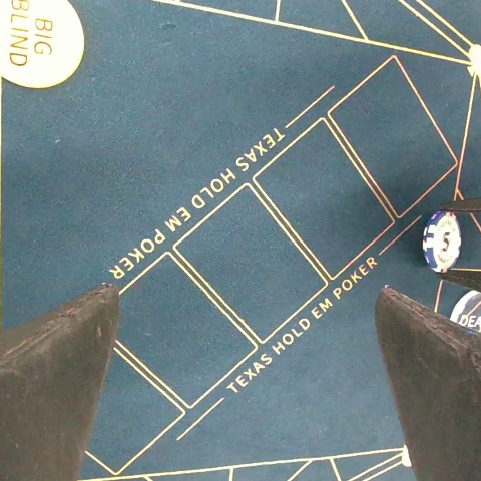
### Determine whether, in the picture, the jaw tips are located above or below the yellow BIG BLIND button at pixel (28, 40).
Below

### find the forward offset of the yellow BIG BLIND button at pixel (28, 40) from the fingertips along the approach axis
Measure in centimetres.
Around 13.4 centimetres

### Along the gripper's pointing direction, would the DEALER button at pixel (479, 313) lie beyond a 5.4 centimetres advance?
Yes

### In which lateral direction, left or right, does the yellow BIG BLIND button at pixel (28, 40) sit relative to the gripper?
Left

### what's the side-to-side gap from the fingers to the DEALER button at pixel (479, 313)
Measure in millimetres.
Right: 176 millimetres

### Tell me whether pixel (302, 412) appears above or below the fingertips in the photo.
Below

